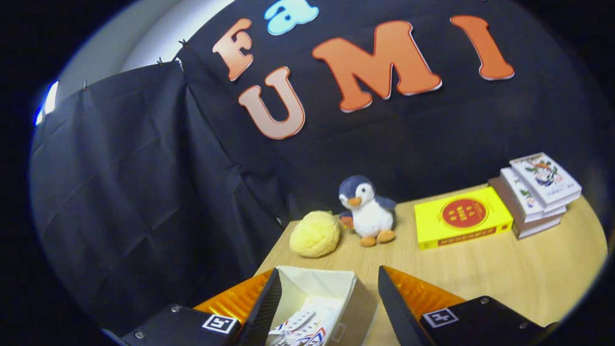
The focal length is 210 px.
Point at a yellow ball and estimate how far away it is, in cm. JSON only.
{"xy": [315, 234], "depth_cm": 57.4}
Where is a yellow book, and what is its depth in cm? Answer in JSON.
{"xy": [461, 217], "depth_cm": 44.5}
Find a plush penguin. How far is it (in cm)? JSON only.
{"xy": [368, 211], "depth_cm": 54.2}
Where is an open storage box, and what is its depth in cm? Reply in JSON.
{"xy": [343, 311], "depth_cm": 24.5}
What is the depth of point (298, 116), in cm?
75.0
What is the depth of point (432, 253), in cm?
43.5
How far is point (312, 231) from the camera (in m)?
0.579
